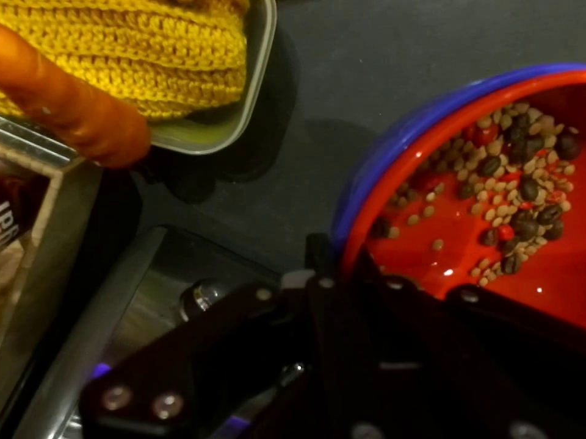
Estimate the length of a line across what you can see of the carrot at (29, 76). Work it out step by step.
True size ≈ 2.3 cm
Edges: (13, 102), (43, 55)
Apparent size = √((43 - 13)² + (102 - 55)²) = 56 px
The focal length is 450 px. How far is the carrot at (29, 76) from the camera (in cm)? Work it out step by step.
Distance from the camera = focal length × true size / apparent size = 450 × 2.3 / 56 = 18.5 cm
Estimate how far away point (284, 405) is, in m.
0.086
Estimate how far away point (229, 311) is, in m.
0.112
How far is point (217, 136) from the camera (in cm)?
28.7
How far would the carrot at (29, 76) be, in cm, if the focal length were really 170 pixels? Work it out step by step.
Distance from the camera = focal length × true size / apparent size = 170 × 2.3 / 56 = 7.0 cm
